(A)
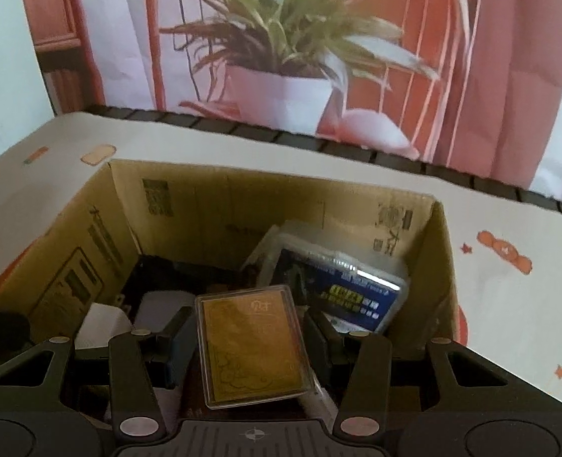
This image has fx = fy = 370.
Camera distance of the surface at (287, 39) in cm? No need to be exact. 40 centimetres
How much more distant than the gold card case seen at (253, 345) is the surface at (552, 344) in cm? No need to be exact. 11 centimetres
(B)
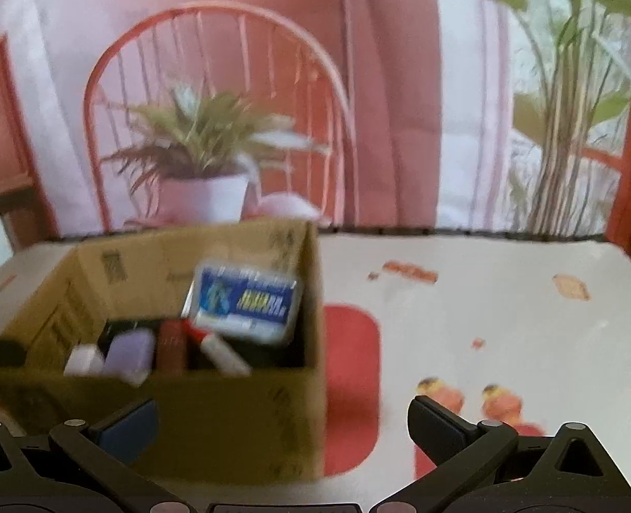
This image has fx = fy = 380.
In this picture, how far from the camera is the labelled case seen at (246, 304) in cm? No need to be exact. 27 centimetres
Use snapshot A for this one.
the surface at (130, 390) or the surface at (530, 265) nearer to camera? the surface at (130, 390)
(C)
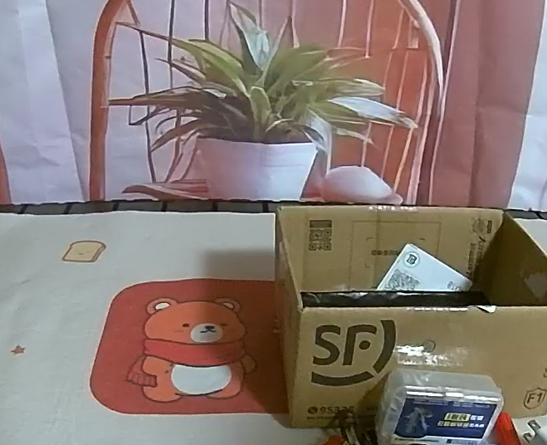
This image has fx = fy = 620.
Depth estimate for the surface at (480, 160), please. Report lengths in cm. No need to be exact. 74 centimetres
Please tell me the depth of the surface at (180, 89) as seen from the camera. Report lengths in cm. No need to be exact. 70 centimetres
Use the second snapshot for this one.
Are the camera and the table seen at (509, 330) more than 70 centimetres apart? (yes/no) no
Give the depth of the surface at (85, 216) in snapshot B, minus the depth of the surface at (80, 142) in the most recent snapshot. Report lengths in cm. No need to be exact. -13 centimetres
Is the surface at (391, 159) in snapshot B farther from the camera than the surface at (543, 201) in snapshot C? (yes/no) no
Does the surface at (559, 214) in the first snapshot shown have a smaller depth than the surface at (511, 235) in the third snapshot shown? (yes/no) yes
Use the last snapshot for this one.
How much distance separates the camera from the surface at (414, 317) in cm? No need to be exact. 37 centimetres
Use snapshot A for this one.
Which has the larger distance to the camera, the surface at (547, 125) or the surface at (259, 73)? the surface at (259, 73)
